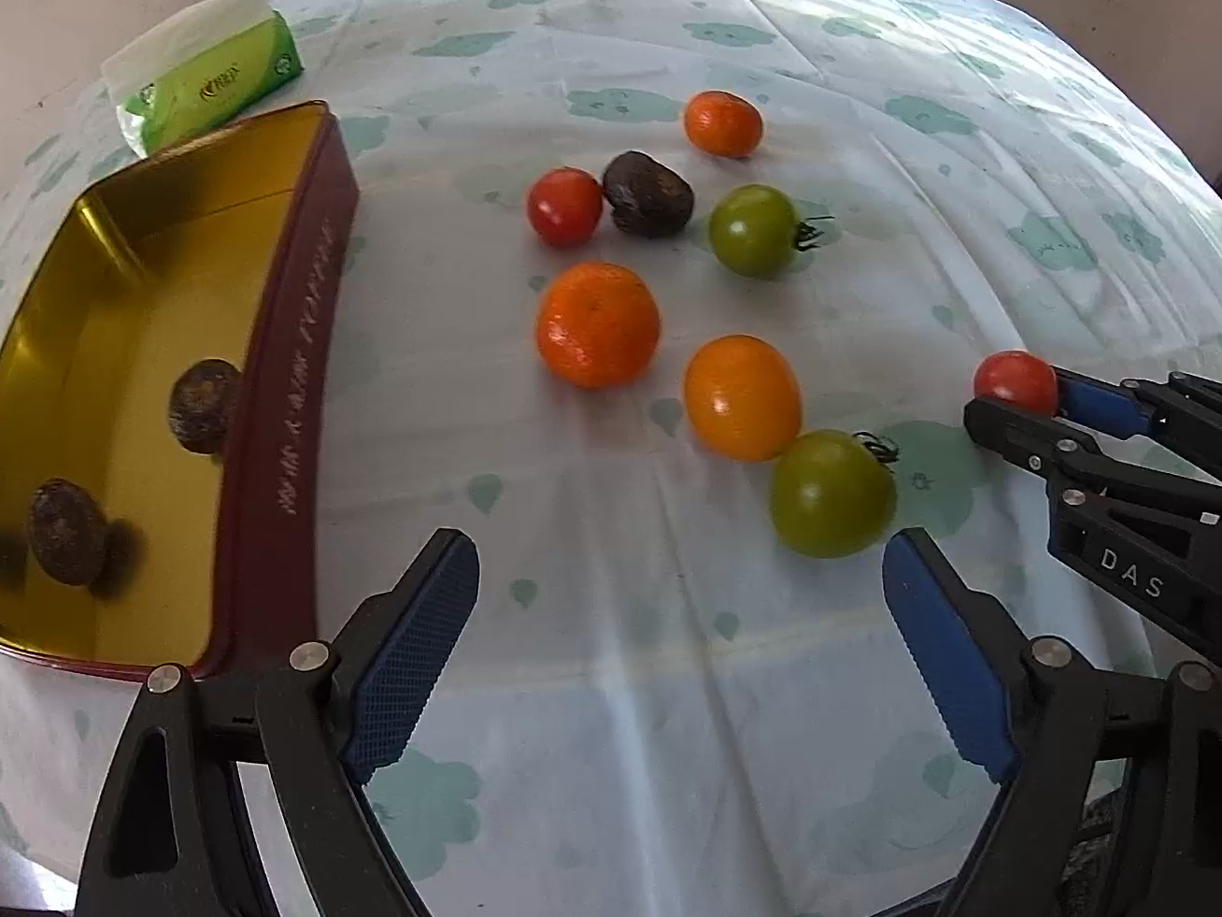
Ignoring left and right, is the dark brown fruit near (647, 196) up or down from the green tomato near (829, 487) in the picture? Up.
If the robot picked up the red tomato near (564, 200), which horizontal direction would it need to carry it to reach the green tomato near (829, 487)? Right.
The dark brown fruit near (647, 196) needs to end up where the red tomato near (564, 200) is; how far left/right, up/down and forward/back should it go by the camera's axes? 32 mm left, then 2 mm down, then 4 mm back.
Considering only width, is the dark brown fruit near (647, 196) too wide to pass between fingers opened to 17 mm? Answer yes or no. Yes.
